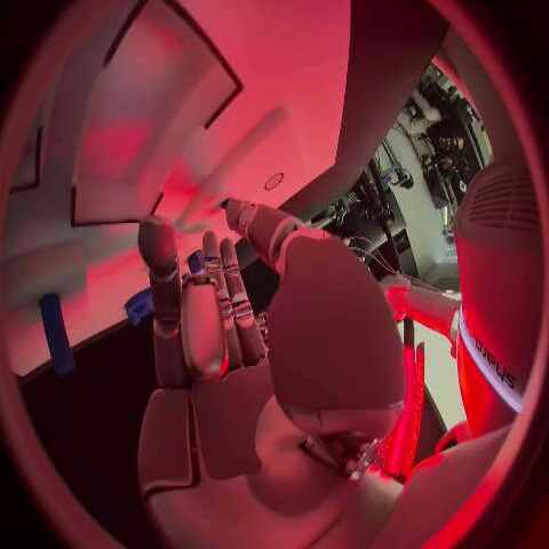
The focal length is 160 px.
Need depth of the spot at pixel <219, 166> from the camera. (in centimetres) 9.0
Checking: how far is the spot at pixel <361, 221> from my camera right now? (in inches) 47.1
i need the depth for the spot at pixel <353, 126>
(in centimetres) 13.4
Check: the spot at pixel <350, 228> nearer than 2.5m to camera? Yes
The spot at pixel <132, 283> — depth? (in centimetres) 13.4
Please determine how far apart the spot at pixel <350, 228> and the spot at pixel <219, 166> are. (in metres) 1.430
